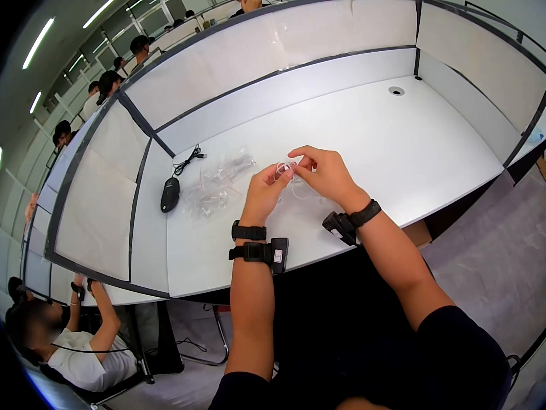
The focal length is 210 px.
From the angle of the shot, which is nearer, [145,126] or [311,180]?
[311,180]

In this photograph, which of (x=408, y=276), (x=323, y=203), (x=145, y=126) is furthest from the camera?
(x=145, y=126)

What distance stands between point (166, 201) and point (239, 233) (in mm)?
311

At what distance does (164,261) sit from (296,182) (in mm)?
412

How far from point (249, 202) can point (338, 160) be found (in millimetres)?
181

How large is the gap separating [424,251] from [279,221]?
99.3 cm

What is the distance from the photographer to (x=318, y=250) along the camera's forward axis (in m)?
0.412

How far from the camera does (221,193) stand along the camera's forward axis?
51.5cm

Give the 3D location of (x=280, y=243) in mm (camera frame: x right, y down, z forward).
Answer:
(13, 73, 390)

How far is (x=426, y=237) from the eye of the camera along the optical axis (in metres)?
0.939

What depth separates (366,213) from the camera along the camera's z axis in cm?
33.5

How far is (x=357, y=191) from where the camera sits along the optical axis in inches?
14.09

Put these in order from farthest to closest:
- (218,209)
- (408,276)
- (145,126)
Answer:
(145,126) > (218,209) > (408,276)

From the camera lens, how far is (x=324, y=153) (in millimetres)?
355

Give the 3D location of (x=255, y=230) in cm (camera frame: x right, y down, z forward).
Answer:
(-3.3, 4.6, 37.8)

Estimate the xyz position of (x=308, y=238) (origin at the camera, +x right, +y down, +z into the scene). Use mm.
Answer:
(74, 69, 426)

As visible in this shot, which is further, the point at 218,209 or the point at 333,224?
the point at 218,209

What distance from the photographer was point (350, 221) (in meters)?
0.355

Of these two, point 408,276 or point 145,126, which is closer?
point 408,276

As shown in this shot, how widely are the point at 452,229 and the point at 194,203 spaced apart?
54.42 inches

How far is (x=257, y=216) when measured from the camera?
0.382 meters

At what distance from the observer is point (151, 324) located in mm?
700

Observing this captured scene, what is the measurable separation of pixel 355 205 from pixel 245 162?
0.318 metres
